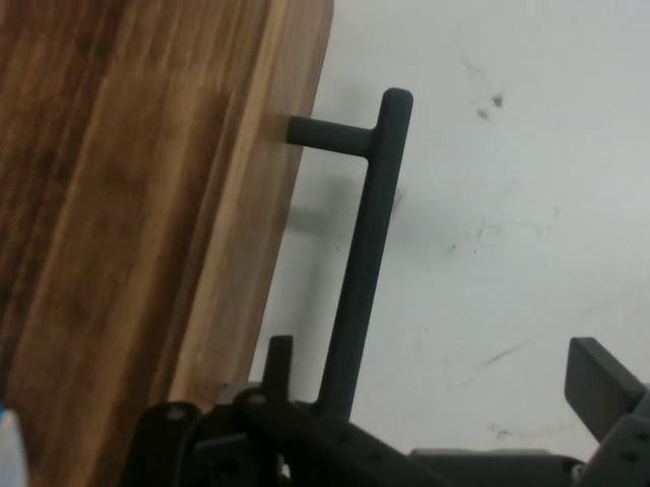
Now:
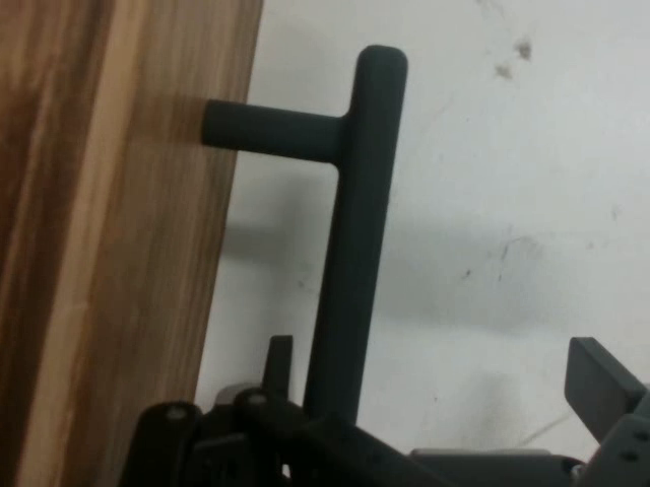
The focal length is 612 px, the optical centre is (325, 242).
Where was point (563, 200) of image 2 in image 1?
[520, 201]
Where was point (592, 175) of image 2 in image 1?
[541, 185]
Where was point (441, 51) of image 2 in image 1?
[441, 98]
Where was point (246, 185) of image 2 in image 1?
[303, 181]
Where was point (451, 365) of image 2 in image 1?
[439, 308]
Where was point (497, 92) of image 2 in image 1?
[478, 127]
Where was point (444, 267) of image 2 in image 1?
[437, 242]
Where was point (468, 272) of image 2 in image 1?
[453, 246]
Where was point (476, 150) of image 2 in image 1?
[463, 165]
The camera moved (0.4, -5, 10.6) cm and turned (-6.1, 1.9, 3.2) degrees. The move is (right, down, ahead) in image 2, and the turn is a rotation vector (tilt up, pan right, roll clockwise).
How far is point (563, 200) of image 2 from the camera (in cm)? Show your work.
Same point in image 1: (520, 201)
Lens distortion: small
With the camera's turn undone = (520, 201) rotated by (6.1, -1.9, -3.2) degrees = (496, 125)
Shift in y = 125 - 200 = -75 px
Pixels from centre = 125 - 242 = -117 px
Depth = (focal length * move down - pixels from centre * move ahead) / shift = (612 * (-5) - (-117) * 10.6) / (-75) = (-3060 - (-1240.2)) / (-75) = -1819.8 / (-75) = 24.3 cm
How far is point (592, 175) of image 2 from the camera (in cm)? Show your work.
Same point in image 1: (541, 185)
Lens distortion: small
With the camera's turn undone = (541, 185) rotated by (6.1, -1.9, -3.2) degrees = (516, 108)
Shift in x = 516 - 592 = -76 px
Pixels from centre = 516 - 325 = 191 px
Depth = (focal length * move right - pixels from centre * move ahead) / shift = (612 * 0.4 - 191 * 10.6) / (-76) = (244.8 - 2024.6) / (-76) = -1779.8 / (-76) = 23.4 cm
